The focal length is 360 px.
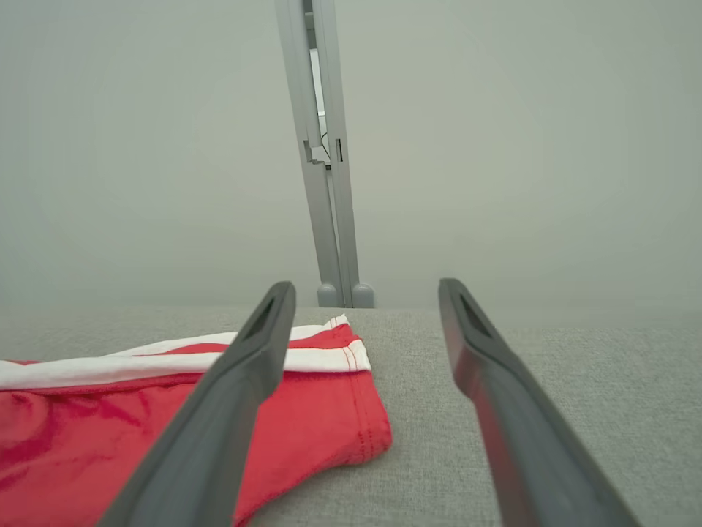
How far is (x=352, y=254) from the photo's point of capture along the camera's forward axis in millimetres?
647

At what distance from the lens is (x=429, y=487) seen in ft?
0.630

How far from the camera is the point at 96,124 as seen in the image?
24.89 inches

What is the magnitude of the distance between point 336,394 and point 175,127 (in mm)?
558

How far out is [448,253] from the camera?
607 millimetres

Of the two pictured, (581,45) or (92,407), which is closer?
(92,407)

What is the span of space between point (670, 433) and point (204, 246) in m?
0.695

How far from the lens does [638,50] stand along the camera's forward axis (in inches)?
17.24

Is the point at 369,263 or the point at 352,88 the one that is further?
the point at 369,263

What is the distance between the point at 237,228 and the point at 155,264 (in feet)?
0.718

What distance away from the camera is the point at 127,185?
674mm

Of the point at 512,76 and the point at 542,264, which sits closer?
the point at 512,76

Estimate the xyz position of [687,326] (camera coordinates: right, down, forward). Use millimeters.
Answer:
(289, 54, 299)

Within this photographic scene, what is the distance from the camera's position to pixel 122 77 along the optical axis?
23.02 inches

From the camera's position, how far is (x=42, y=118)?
2.125 ft

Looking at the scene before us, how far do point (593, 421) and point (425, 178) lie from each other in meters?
0.413

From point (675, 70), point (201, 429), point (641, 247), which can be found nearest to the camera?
point (201, 429)

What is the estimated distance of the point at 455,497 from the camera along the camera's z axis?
187 mm

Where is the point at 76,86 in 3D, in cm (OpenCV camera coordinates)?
(-47.0, -30.5, 60.7)

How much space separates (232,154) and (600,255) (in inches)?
24.25

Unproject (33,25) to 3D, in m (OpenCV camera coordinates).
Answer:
(-0.528, -0.395, 0.576)

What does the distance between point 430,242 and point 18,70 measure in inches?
30.91

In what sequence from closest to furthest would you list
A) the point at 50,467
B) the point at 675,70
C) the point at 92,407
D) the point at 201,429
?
the point at 201,429 < the point at 50,467 < the point at 92,407 < the point at 675,70
